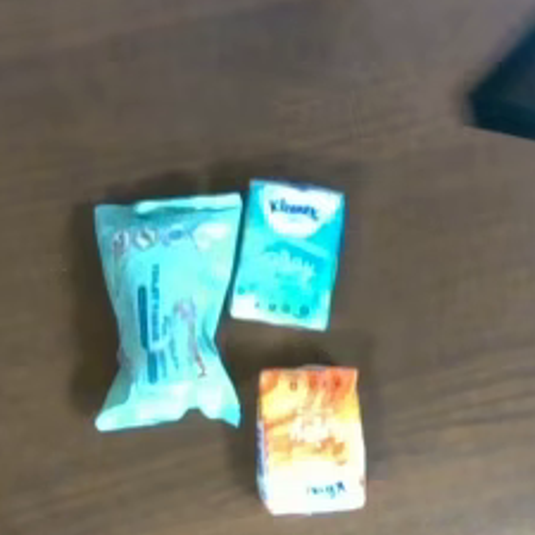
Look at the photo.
Longest visible extent of the teal box seen at (291, 255) in centimeters? Format: JSON
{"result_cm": 7.6}
I'd like to know the width of the orange box seen at (310, 438). [centimeters] Format: JSON
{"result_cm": 5.5}
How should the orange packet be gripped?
Gently by its sides, without crushing it.
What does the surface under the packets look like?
It is dark brown with a wood-grain look.
Grasp planning: width of the teal box seen at (291, 255) in centimeters? Format: JSON
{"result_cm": 5.3}
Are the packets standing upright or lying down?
They are all lying down on the surface.
